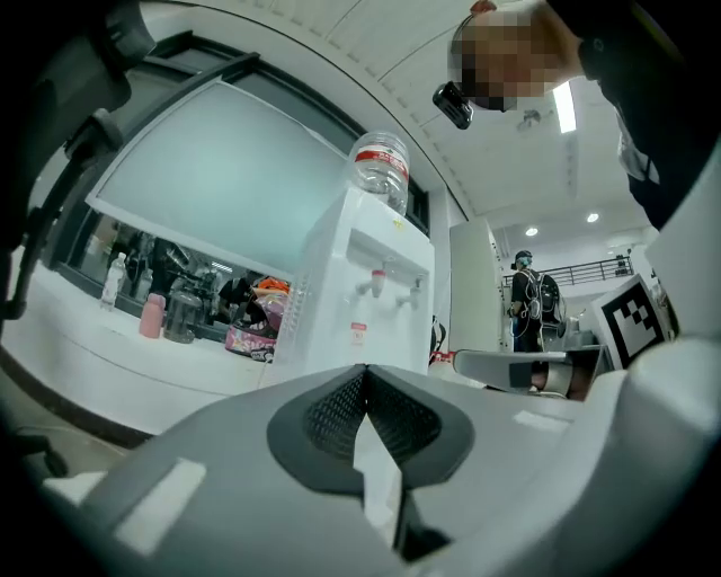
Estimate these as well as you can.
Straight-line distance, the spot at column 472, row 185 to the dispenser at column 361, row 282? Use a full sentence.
The direct distance between the spot at column 472, row 185 and the dispenser at column 361, row 282 works out to 283.0 cm.
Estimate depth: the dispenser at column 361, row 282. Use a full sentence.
From where the picture was taken, the dispenser at column 361, row 282 is about 32.8 cm away.
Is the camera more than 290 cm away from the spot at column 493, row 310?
No
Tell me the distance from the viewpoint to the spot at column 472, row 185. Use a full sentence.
Looking through the camera, the spot at column 472, row 185 is about 207.2 cm away.
